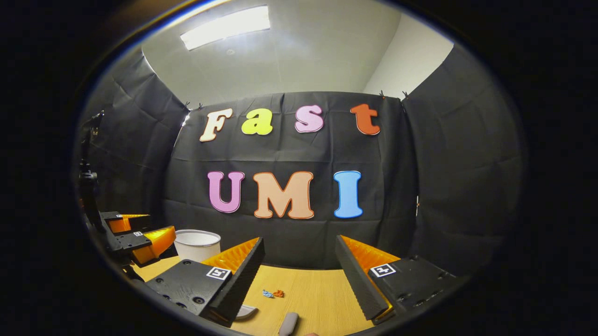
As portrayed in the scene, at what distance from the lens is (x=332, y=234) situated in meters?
0.841

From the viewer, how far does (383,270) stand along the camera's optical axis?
0.060 meters

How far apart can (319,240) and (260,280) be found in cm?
46.0

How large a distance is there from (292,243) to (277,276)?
10.63 inches

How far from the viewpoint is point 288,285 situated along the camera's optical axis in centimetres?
56.9

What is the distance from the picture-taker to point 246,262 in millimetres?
87

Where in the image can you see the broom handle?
(288, 323)

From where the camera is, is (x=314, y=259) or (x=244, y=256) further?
(x=314, y=259)

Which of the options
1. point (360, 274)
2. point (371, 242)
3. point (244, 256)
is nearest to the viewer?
point (360, 274)

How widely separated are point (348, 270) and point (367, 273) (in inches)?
1.09

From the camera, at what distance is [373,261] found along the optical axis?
0.080 metres

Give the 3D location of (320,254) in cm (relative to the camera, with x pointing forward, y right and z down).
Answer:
(82.7, 13.5, 59.9)

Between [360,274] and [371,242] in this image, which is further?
[371,242]

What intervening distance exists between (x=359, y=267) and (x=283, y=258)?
0.974 meters

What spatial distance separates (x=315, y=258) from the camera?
827 mm

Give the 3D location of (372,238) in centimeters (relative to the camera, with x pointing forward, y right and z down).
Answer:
(79.4, 46.5, 48.5)

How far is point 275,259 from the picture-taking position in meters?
0.847

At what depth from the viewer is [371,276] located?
6.1cm
